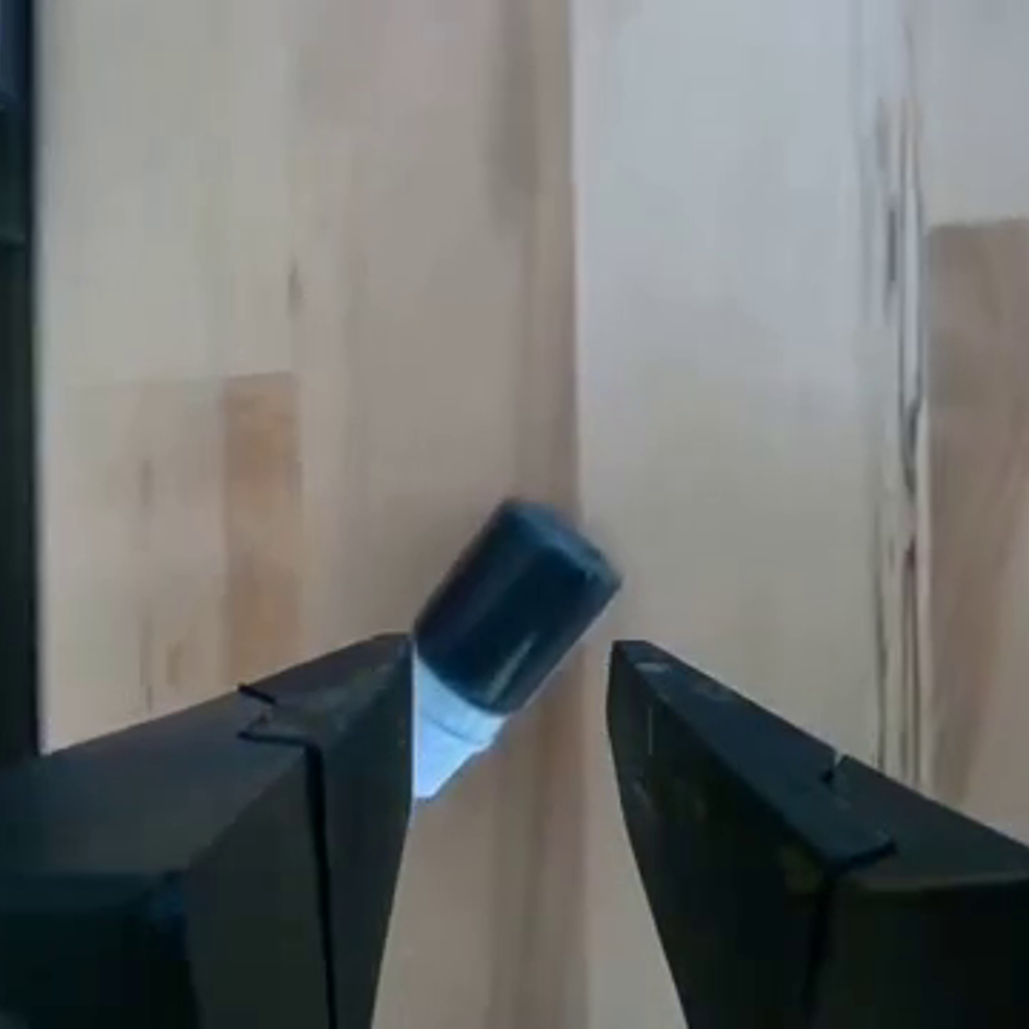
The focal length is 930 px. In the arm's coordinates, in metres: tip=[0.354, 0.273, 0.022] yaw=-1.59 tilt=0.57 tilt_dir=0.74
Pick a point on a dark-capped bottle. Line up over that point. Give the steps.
Dark-capped bottle: pixel (501, 627)
Going straight down, the gripper lands at: (557, 660)
Offset right in the image ≈ -0.006 m
Offset up in the image ≈ 0.004 m
Image right, in the arm's axes = (cos(yaw), sin(yaw)) = (cos(-1.59), sin(-1.59)) = (-0.019, -1.000)
Image up, in the arm's axes = (-sin(yaw), cos(yaw)) = (1.000, -0.019)
Move = offset right × image right + offset up × image up = -0.006 × (-0.019, -1.000) + 0.004 × (1.000, -0.019) = (0.004, 0.006) m
Goal = tip + move = (0.354, 0.273) + (0.004, 0.006) = (0.358, 0.279) m
Length of the move = √(0.004² + 0.006²) = 0.007 m
Lined up already (within 0.02 m)? 0.007 < 0.02, so yes
